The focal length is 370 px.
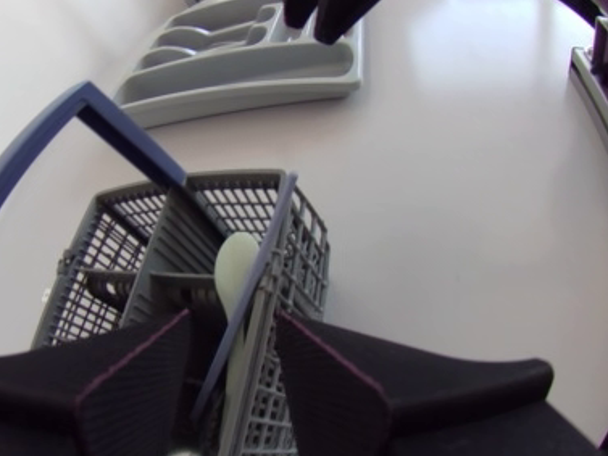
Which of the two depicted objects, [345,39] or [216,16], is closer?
[345,39]

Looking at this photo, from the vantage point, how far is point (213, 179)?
0.206 meters

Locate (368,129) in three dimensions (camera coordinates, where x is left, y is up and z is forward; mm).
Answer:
(-67, 97, 354)

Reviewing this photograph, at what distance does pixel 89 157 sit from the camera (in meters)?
0.496

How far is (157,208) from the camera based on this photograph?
0.236m

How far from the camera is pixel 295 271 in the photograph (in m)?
0.191

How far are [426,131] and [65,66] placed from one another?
766 millimetres

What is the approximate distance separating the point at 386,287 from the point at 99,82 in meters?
0.738

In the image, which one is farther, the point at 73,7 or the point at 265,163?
the point at 73,7

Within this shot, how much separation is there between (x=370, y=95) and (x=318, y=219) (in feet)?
0.713

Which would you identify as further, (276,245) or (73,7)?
(73,7)

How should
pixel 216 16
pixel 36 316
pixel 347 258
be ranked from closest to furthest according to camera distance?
pixel 347 258, pixel 36 316, pixel 216 16

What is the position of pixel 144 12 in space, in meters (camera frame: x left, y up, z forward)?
(0.445, 0.652, 0.875)

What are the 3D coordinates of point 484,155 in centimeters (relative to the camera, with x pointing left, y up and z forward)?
(-16.6, 6.3, 30.0)

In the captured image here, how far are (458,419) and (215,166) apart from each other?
1.240 ft

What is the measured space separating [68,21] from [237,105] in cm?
61.1

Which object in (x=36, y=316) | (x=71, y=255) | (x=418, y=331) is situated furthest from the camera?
(x=36, y=316)

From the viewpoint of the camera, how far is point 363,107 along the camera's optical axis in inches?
14.64

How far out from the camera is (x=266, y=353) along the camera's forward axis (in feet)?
0.519

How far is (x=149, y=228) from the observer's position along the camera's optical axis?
9.95 inches

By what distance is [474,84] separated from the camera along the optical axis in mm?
347

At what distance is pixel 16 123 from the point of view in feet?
1.755

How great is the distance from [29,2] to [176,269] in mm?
785
